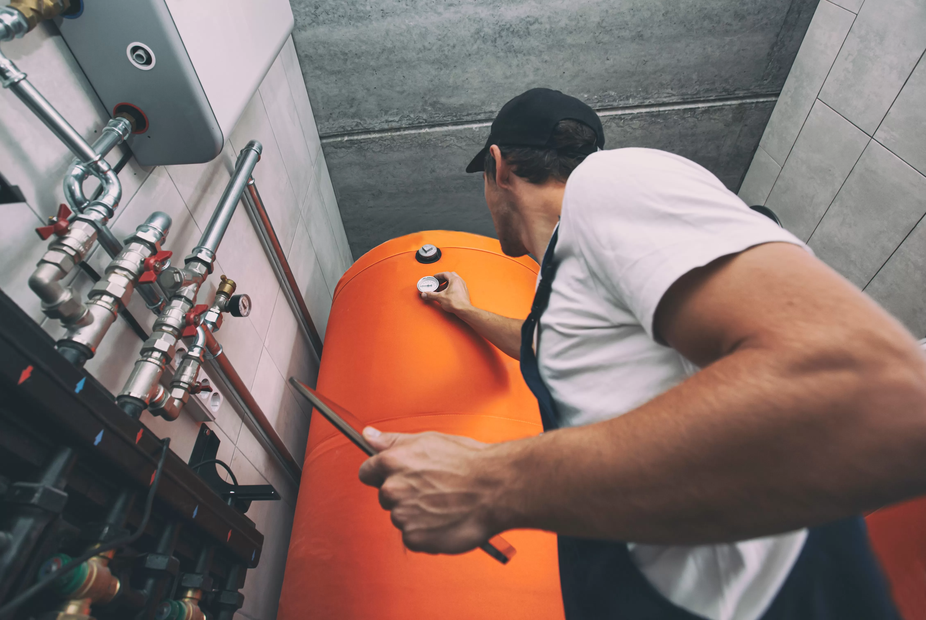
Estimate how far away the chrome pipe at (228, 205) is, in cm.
97.9
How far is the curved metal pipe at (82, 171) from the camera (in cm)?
65.0
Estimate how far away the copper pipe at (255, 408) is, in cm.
109.5
